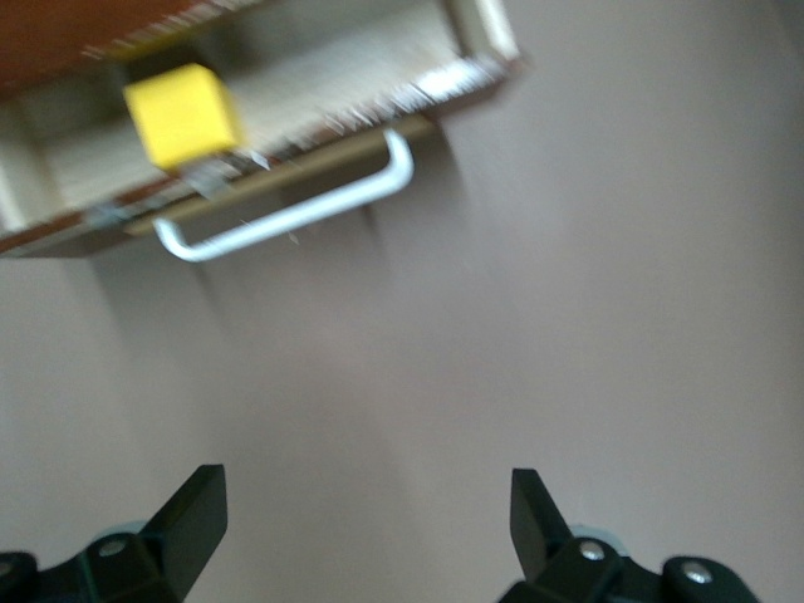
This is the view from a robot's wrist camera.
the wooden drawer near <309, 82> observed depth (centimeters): 33.6
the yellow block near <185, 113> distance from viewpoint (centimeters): 29.3
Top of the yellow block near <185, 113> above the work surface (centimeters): 16.9
